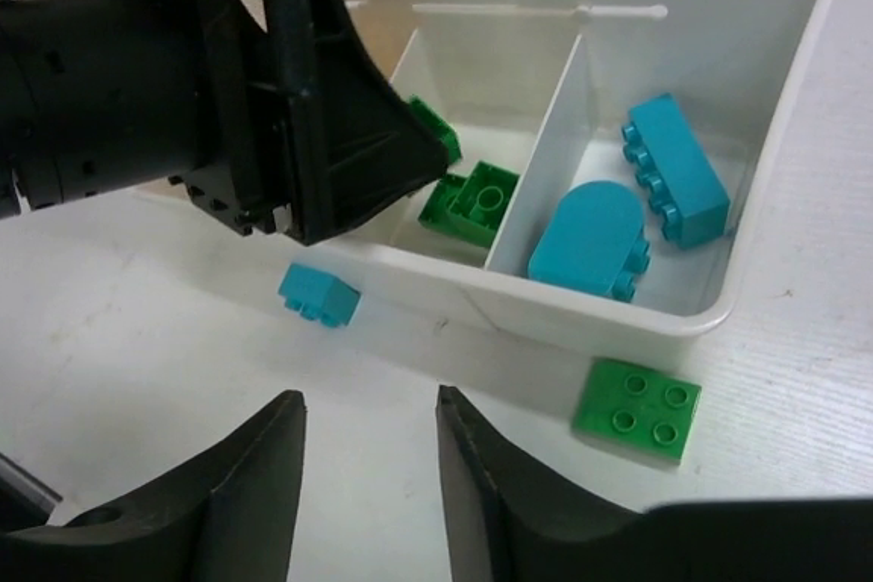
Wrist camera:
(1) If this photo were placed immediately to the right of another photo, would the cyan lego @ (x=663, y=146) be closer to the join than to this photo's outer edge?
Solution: no
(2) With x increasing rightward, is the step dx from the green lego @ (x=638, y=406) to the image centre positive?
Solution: no
